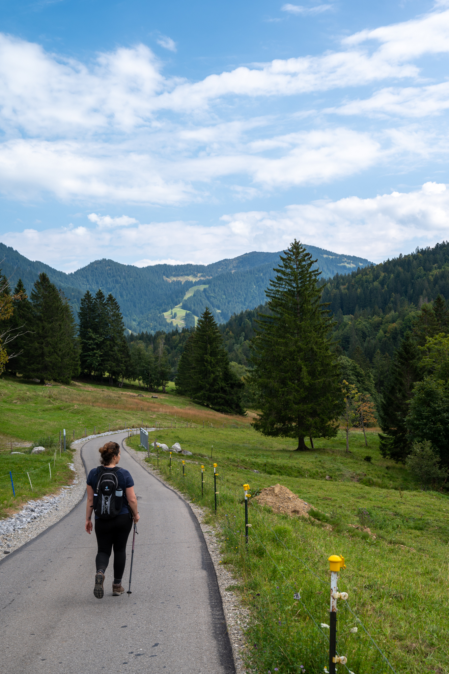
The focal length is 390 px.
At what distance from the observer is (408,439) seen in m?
33.0

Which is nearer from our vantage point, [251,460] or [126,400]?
[251,460]

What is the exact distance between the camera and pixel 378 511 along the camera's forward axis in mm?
16688

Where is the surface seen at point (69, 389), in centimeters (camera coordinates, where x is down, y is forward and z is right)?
(811, 5994, -2380)

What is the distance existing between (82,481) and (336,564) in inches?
749

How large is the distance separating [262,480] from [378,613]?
1640 cm

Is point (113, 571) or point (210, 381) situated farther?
point (210, 381)

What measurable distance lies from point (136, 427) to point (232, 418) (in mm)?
21590

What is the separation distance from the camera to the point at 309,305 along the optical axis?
36.2m

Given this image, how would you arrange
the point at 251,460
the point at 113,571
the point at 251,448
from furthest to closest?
the point at 251,448, the point at 251,460, the point at 113,571

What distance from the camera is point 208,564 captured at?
7.82 meters

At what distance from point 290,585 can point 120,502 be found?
9.36 ft

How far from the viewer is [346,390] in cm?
4497

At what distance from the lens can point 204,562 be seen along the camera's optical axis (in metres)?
7.94

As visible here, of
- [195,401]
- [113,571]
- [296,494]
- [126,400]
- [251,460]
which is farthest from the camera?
[195,401]

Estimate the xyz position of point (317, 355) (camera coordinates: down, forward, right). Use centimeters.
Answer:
(161, 3431, 816)

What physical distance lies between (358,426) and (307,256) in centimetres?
4589

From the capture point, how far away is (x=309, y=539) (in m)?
9.10

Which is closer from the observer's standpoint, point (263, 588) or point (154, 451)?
point (263, 588)

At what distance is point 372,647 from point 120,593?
3.85m

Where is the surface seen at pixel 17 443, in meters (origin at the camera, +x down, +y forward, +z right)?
(8.08, 29.72, -15.76)

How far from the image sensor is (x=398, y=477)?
1196 inches

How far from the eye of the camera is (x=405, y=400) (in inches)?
1672
